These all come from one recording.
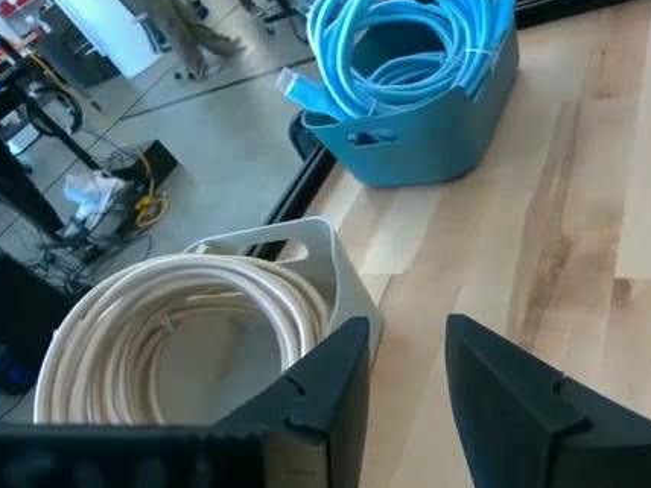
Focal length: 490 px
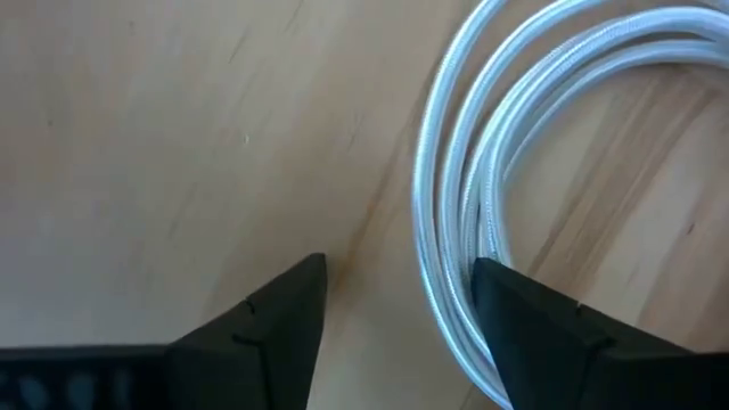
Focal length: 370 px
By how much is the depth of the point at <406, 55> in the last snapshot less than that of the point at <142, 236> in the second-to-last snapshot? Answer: 290.9 centimeters
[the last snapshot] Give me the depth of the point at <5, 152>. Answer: around 10.8 centimeters
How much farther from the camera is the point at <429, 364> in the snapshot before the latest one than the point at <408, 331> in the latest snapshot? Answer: 16.2 centimeters
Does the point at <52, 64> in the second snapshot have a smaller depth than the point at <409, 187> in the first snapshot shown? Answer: yes
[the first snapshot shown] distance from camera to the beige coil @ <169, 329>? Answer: around 32.0 centimeters
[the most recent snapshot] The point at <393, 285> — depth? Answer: around 12.2 centimeters
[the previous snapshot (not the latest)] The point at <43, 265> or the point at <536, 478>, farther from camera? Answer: the point at <43, 265>
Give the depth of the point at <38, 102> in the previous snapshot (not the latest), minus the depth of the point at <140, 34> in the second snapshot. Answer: 283.3 centimeters
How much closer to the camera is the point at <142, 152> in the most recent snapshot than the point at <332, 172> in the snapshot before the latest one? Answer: 38.7 centimeters
